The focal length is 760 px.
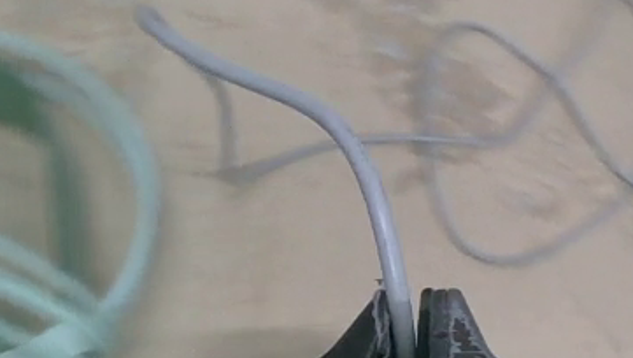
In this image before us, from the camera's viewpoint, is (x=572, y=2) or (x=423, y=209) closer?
(x=423, y=209)

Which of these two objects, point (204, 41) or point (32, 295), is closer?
point (32, 295)

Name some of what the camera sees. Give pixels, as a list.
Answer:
- grey cable [360,146]

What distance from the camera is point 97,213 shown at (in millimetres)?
398

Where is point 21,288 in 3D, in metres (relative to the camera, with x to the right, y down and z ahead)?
(-0.106, 0.041, 0.304)

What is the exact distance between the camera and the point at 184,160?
1.380 ft

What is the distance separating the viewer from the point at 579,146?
517mm

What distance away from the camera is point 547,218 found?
0.49 m

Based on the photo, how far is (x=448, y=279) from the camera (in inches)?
17.67

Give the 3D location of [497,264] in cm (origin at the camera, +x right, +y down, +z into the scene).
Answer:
(11.4, 5.4, 46.3)

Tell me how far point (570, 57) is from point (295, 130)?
23.1cm

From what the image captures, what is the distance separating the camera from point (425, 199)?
0.46m

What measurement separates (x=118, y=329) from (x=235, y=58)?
16.3 centimetres

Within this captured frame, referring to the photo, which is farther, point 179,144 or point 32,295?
point 179,144

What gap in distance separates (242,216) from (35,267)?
10.1 centimetres

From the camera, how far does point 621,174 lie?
1.709 feet

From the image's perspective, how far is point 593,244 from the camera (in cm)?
49.3

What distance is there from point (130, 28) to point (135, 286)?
144mm
